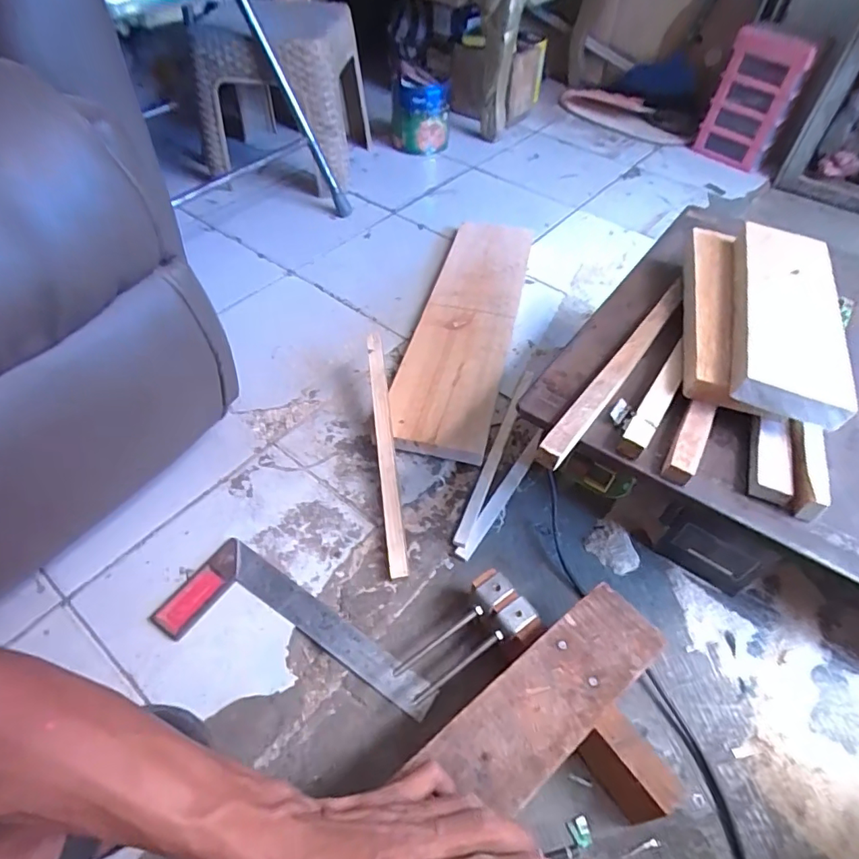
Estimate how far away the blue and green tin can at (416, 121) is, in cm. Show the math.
Opposite edges: (419, 83), (419, 154)
True size ≈ 18.7 cm
Size in the image = 154 - 83 = 71 px
Focal length ≈ 510 px
Depth = focal length · true size / size in the image = 510 · 18.7 / 71 = 134.3 cm
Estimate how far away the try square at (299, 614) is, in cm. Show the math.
Opposite edges: (205, 561), (419, 720)
True size ≈ 29.0 cm
Size in the image = √((419 - 205)² + (720 - 561)²) = 267 px
Depth = focal length · true size / size in the image = 510 · 29.0 / 267 = 55.4 cm
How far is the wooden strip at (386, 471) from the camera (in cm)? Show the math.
Opposite edges: (374, 332), (399, 578)
True size ≈ 33.1 cm
Size in the image = √((399 - 374)² + (578 - 332)²) = 247 px
Depth = focal length · true size / size in the image = 510 · 33.1 / 247 = 68.3 cm
